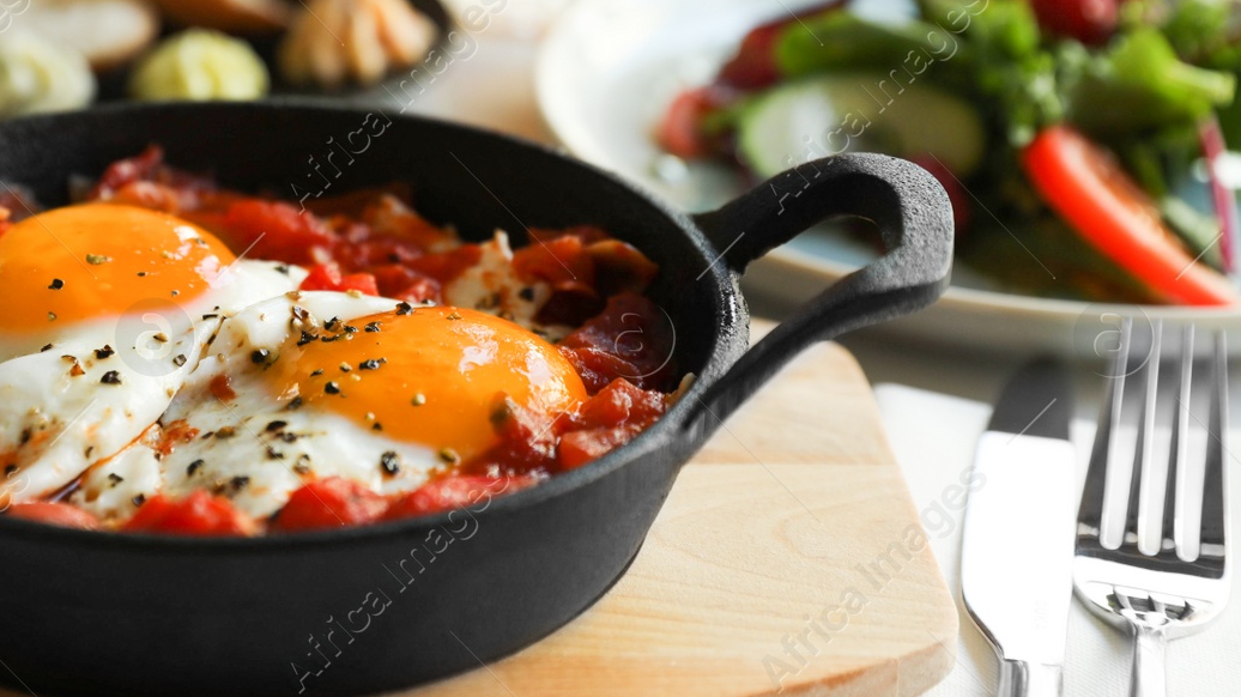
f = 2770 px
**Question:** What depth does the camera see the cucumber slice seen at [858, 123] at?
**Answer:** 23.8 inches.

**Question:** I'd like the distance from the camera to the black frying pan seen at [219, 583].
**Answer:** 15.9 inches.

